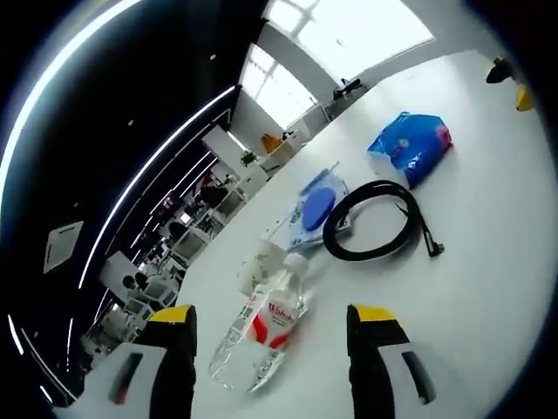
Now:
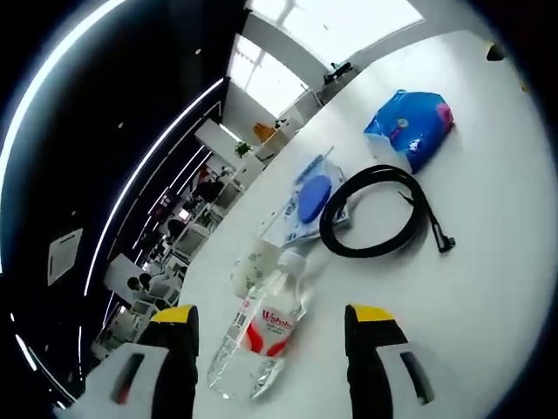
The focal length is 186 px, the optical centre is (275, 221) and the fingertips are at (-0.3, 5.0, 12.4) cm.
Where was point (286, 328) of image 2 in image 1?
[289, 322]
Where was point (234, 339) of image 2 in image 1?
[239, 330]
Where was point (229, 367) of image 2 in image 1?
[233, 357]
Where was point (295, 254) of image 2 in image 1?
[299, 256]
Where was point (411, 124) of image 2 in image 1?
[412, 144]
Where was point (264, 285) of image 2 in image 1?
[270, 283]
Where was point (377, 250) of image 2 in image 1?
[375, 253]
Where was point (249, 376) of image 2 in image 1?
[252, 366]
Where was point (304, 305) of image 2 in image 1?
[306, 302]
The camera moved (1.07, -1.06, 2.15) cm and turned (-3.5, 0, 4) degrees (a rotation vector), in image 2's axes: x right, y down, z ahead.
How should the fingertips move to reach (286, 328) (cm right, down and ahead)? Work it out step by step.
Match in image 1: (289, 322)
Lens distortion: too large to triangulate
Estimated depth ≈ 16.0 cm
Right of the camera ≈ 1.1 cm
Down from the camera ≈ 10.4 cm
From the fingertips = (right, down, depth) - fingertips = (1.1, 10.4, 16.0) - (-0.3, 5.0, 12.4) = (1.4, 5.4, 3.6) cm
Between the fingers? no
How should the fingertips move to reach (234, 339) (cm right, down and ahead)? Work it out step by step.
Match in image 1: (239, 330)
Lens distortion: too large to triangulate
Estimated depth ≈ 15.2 cm
Right of the camera ≈ -4.0 cm
Down from the camera ≈ 11.4 cm
From the fingertips = (right, down, depth) - fingertips = (-4.0, 11.4, 15.2) - (-0.3, 5.0, 12.4) = (-3.7, 6.4, 2.8) cm
Between the fingers? no
